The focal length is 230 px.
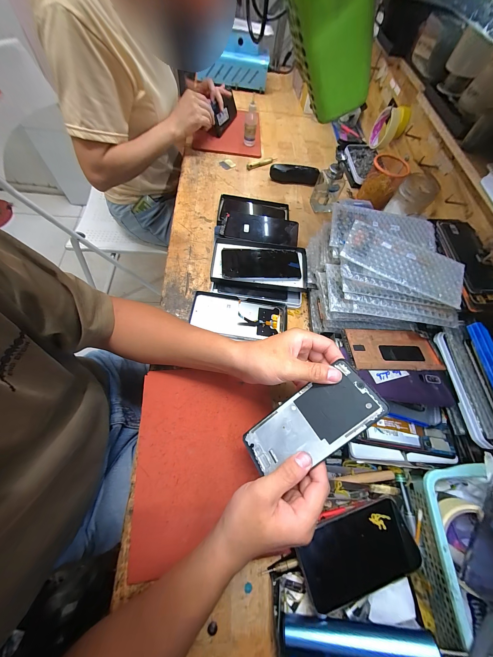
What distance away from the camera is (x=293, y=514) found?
0.225m

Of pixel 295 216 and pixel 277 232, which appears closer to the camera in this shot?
pixel 277 232

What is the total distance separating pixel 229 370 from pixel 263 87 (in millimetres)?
985

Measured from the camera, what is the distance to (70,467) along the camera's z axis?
283 millimetres

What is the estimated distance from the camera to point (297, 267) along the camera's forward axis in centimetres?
46.5

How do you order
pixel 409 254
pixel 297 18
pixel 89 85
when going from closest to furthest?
pixel 297 18
pixel 409 254
pixel 89 85

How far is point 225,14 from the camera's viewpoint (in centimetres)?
55.3

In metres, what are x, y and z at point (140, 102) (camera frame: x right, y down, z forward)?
(-0.230, -0.490, 0.493)

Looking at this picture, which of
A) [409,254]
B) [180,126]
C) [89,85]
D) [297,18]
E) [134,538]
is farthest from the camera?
[180,126]

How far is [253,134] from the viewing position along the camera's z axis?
2.052 feet

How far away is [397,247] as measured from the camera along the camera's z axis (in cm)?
33.9

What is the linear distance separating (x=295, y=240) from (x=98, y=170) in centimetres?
45.7

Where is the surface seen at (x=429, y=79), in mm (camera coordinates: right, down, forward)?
(355, -482, 440)

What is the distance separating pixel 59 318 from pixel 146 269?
1032mm

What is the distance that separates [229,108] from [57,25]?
0.403 metres

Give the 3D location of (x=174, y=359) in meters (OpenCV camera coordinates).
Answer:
(-0.106, 0.045, 0.332)

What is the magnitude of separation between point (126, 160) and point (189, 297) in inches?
14.97

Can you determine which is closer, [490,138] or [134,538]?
[134,538]

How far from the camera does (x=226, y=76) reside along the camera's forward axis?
2.338 feet

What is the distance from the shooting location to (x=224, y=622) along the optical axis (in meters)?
0.266

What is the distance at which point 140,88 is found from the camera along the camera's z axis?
0.474 meters

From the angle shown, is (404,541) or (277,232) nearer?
(404,541)

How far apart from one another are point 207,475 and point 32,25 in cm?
79.6
